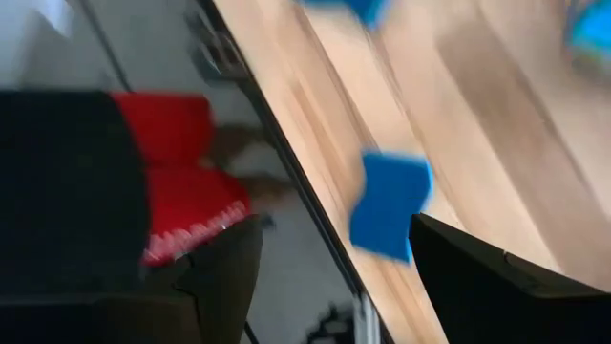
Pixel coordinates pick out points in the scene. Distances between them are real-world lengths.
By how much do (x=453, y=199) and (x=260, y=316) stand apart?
177.2 cm

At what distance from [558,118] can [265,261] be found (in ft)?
5.135

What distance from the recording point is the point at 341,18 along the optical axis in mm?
299

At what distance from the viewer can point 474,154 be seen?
0.867ft

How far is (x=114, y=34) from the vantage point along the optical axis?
6.006ft

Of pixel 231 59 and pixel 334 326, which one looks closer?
pixel 231 59

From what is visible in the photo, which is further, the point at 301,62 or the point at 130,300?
the point at 301,62

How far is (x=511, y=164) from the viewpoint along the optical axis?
0.252 metres

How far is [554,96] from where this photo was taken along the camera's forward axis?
0.227 meters

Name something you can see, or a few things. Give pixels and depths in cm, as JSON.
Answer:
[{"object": "blue sponge", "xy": [389, 204], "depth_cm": 30.7}]

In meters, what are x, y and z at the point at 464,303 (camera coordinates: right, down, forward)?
(0.038, 0.032, 0.076)

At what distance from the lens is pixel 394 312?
1.129 feet

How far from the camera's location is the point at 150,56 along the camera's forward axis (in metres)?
1.700

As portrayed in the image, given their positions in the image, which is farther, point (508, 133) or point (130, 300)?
point (508, 133)

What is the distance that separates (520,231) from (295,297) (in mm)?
1486

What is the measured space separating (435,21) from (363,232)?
0.687 feet

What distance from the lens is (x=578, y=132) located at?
224 millimetres

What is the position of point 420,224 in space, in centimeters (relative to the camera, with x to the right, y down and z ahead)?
(3.4, 1.6, 9.8)
